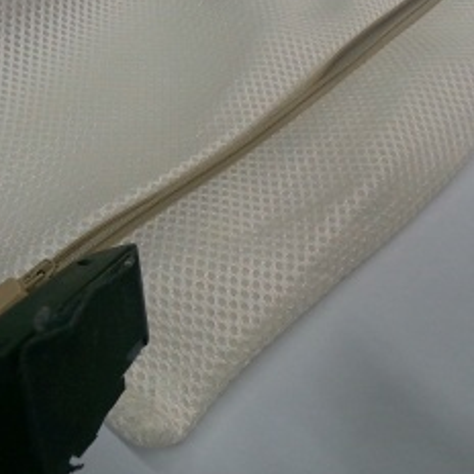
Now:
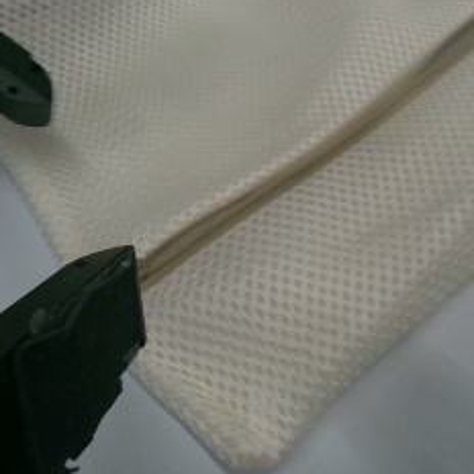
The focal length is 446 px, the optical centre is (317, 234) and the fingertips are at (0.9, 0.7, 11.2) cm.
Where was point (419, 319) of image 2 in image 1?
[313, 301]
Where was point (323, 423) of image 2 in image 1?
[227, 399]
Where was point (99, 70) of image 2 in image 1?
[6, 76]
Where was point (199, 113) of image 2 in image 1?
[110, 120]
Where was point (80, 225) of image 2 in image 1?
out of view
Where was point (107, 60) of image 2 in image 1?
[16, 65]
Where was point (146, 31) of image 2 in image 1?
[55, 40]
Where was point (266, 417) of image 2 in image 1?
[171, 398]
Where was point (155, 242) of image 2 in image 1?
[64, 244]
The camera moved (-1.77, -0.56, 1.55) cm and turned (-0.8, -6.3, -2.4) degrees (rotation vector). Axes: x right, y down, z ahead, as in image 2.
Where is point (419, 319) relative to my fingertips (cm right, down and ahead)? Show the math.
In image 1: (313, 301)
Lens distortion: small
With the camera's turn undone = (313, 301) rotated by (0.8, 6.3, 2.4) degrees = (359, 296)
Disparity in x = 359 - 419 = -60 px
Pixels from centre = 359 - 317 = 42 px
Depth = (focal length * move right - pixels from centre * move ahead) / disparity = (446 * (-1.77) - 42 * 1.55) / (-60) = (-789.42 - 65.1) / (-60) = -854.52 / (-60) = 14.2 cm
Right of the camera = (x - centre x) * depth / focal length = (419 - 317) * 14.2 / 446 = 3.2 cm
Down from the camera = (y - centre y) * depth / focal length = (319 - 234) * 14.2 / 446 = 2.7 cm
From the fingertips = (right, down, depth) - fingertips = (3.2, 2.7, 14.2) - (0.9, 0.7, 11.2) = (2.3, 2.0, 3.0) cm
Between the fingers? no
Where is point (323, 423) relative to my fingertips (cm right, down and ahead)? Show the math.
In image 1: (227, 399)
Lens distortion: small
With the camera's turn undone = (227, 399) rotated by (0.8, 6.3, 2.4) degrees = (271, 386)
Disparity in x = 271 - 323 = -52 px
Pixels from centre = 271 - 317 = -46 px
Depth = (focal length * move right - pixels from centre * move ahead) / disparity = (446 * (-1.77) - (-46) * 1.55) / (-52) = (-789.42 - (-71.3)) / (-52) = -718.12 / (-52) = 13.8 cm
Right of the camera = (x - centre x) * depth / focal length = (323 - 317) * 13.8 / 446 = 0.2 cm
Down from the camera = (y - centre y) * depth / focal length = (423 - 234) * 13.8 / 446 = 5.8 cm
From the fingertips = (right, down, depth) - fingertips = (0.2, 5.8, 13.8) - (0.9, 0.7, 11.2) = (-0.7, 5.1, 2.6) cm
Between the fingers? no
